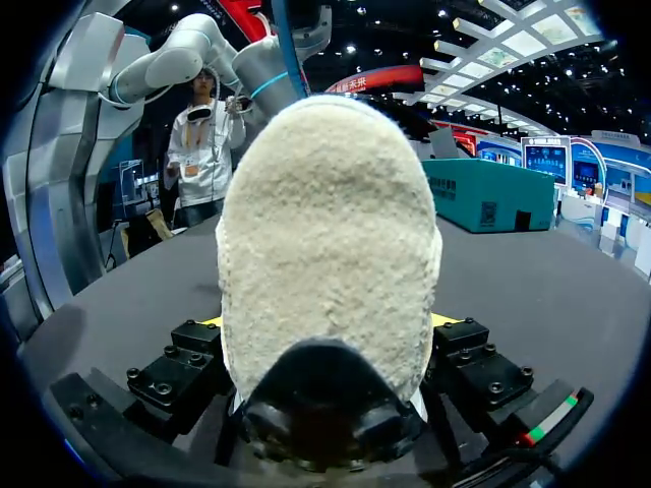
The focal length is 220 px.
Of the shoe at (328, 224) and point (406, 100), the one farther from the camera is point (406, 100).
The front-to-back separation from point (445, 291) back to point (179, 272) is 44 mm.
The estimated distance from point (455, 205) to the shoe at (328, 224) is 448 mm.
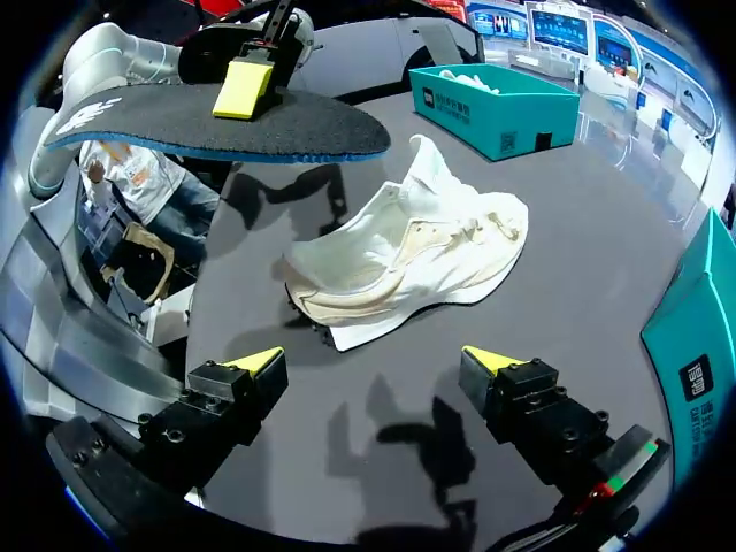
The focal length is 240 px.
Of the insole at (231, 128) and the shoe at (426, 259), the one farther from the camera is the shoe.
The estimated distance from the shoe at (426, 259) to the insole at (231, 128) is 168 mm.
